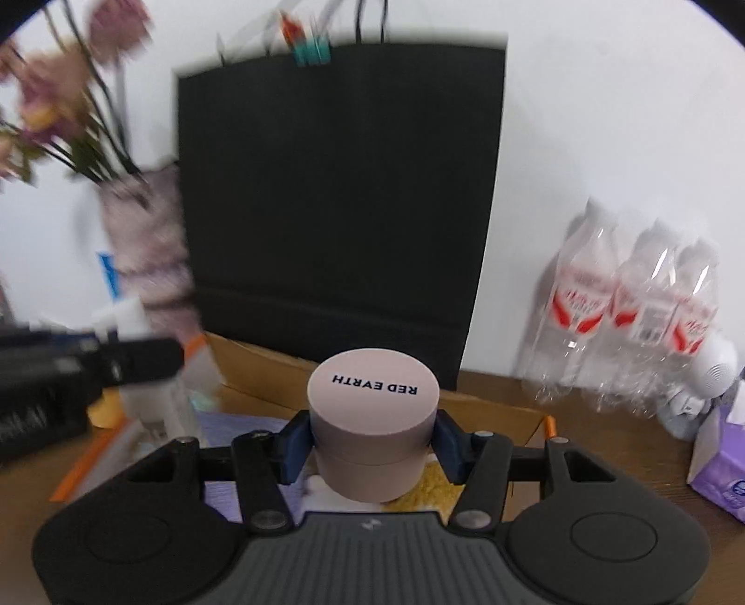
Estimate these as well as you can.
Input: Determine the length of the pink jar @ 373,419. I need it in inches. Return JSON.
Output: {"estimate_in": 2.6}
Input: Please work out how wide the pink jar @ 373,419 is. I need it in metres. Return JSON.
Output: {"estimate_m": 0.044}
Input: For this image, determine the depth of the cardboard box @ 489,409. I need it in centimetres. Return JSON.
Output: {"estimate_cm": 26.3}
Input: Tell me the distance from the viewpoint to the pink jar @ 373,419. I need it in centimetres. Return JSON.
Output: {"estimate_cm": 11.6}
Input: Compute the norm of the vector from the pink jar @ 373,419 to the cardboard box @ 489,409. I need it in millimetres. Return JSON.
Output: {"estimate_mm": 177}
